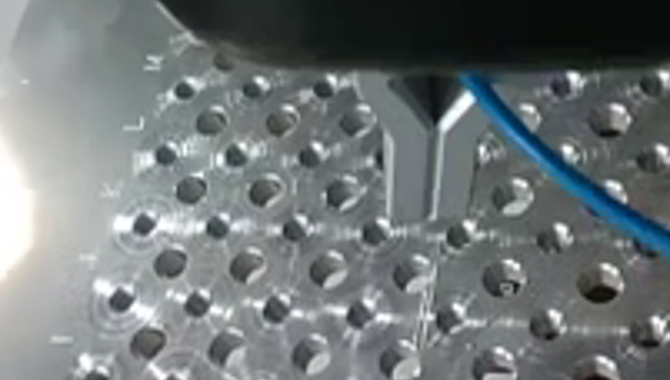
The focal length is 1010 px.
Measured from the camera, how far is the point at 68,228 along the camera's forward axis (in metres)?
0.26

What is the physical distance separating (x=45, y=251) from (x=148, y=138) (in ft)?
0.13

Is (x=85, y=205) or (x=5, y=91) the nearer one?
(x=85, y=205)

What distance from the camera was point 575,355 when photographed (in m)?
0.20

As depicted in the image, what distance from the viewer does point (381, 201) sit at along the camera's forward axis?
0.772 feet

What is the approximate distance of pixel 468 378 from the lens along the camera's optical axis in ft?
0.69

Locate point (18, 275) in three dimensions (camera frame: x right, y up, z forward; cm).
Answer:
(-7.9, -2.1, 25.6)

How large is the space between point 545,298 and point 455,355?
0.073 ft

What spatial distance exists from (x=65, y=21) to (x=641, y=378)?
0.625 feet

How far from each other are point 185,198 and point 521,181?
0.08 metres

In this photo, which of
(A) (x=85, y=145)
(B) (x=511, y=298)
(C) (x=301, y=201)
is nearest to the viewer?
(B) (x=511, y=298)

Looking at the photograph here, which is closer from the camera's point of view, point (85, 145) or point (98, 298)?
point (98, 298)

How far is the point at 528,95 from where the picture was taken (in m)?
0.24

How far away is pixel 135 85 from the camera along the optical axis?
0.28m

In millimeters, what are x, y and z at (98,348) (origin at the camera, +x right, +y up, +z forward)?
(-55, -37, 239)

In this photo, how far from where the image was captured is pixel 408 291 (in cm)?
22.4

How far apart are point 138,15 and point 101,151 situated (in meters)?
0.05

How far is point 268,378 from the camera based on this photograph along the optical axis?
22.3cm

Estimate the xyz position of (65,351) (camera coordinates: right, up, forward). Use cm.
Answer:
(-6.3, -3.8, 24.1)

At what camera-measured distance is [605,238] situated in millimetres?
215

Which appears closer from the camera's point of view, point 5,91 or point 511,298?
point 511,298

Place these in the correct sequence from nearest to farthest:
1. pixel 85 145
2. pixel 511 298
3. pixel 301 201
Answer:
pixel 511 298, pixel 301 201, pixel 85 145

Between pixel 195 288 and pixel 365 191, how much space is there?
0.150 ft
